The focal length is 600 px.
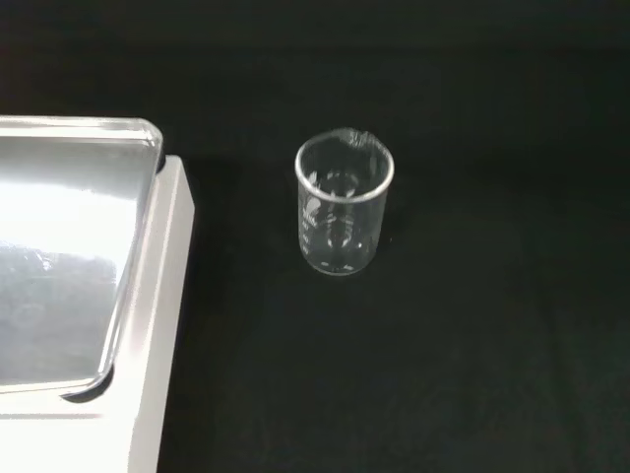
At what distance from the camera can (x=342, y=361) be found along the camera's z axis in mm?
337

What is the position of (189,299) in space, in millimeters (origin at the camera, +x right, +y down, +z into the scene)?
(-76, 37, 357)

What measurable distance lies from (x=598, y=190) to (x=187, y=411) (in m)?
0.308

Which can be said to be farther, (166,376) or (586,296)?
(586,296)

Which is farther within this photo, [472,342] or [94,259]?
[472,342]

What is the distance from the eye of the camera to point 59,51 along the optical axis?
488 mm

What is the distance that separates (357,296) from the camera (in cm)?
36.2

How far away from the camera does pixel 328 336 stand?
0.345 m

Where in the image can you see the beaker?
[344,216]

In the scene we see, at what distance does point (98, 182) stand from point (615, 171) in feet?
1.134

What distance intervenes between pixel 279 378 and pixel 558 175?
0.245 metres

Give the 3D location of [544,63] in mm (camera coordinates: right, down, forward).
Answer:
(187, -143, 500)

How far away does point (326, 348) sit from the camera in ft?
1.119

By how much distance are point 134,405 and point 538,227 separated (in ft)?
0.901

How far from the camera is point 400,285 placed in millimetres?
368

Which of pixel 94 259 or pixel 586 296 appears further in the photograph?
pixel 586 296

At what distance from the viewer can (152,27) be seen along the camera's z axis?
1.678ft

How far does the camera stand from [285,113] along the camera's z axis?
45.5 centimetres
